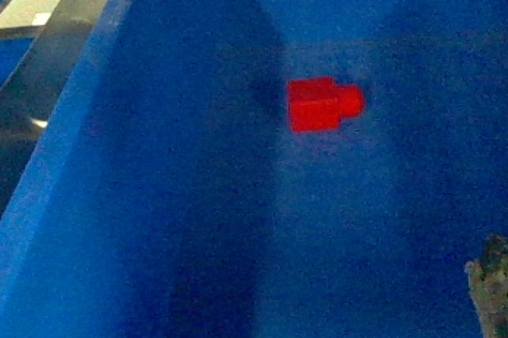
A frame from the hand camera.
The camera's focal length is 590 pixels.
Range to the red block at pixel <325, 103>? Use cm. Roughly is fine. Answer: 46
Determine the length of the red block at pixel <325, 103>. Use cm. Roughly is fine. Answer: 6
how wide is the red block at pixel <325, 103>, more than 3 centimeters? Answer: Yes
